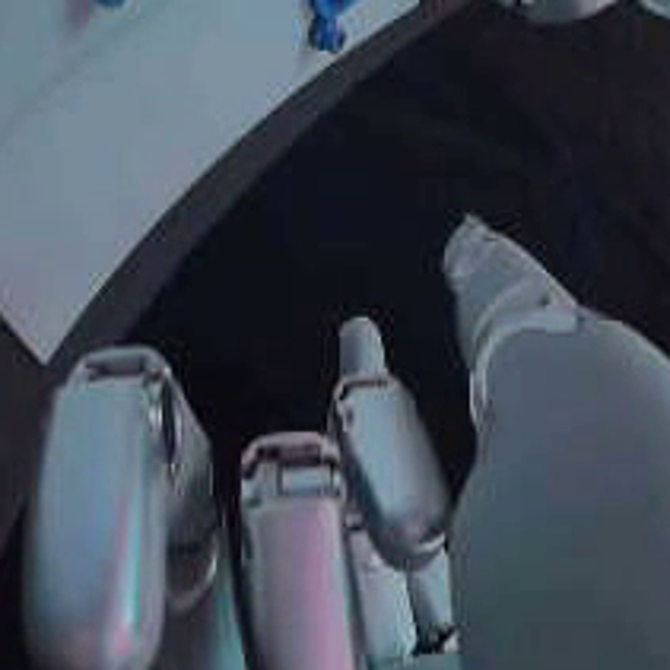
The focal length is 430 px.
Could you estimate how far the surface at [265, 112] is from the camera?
29.9 centimeters

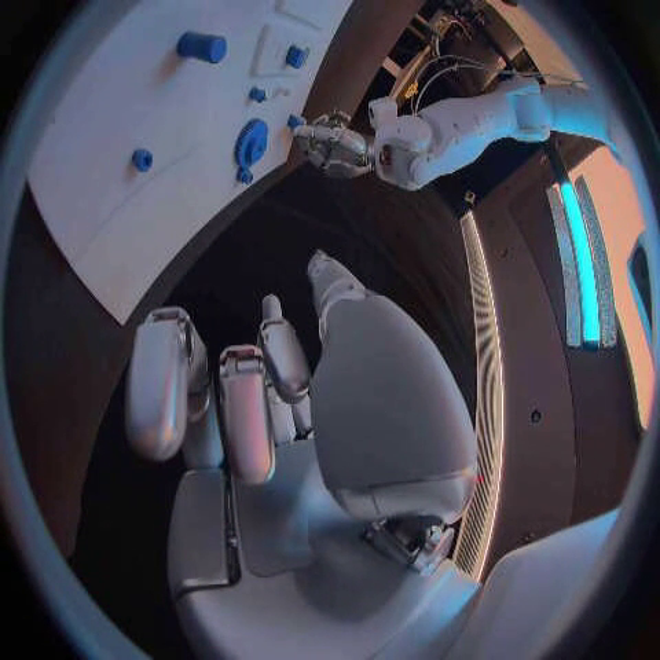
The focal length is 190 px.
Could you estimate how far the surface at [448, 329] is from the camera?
113.3 centimeters

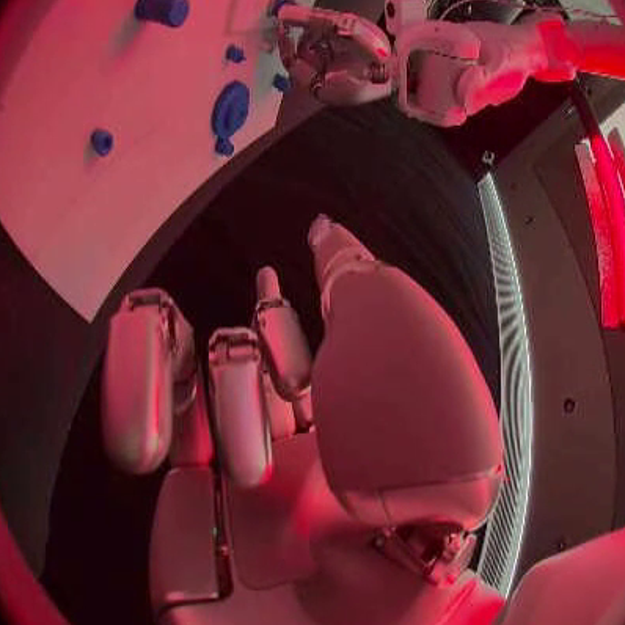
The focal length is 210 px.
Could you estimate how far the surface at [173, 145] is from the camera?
16.9 centimeters

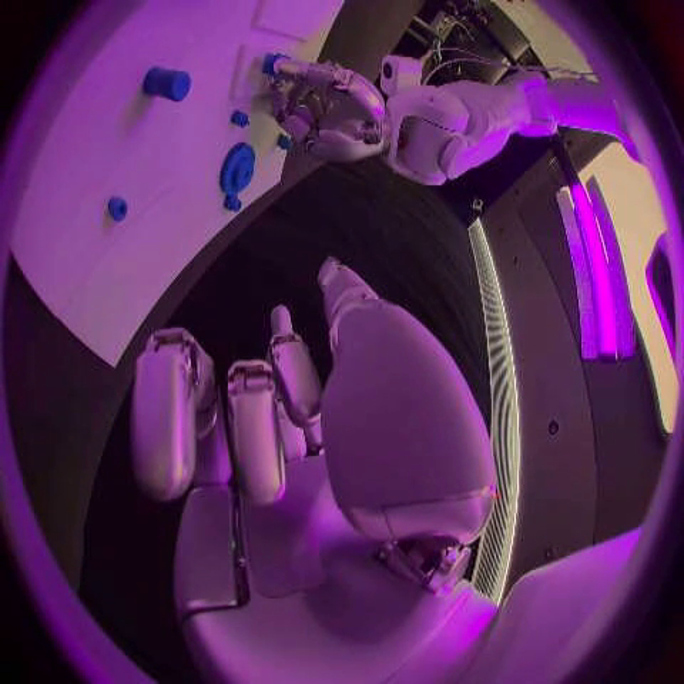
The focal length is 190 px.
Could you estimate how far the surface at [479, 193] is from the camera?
187.4 centimeters

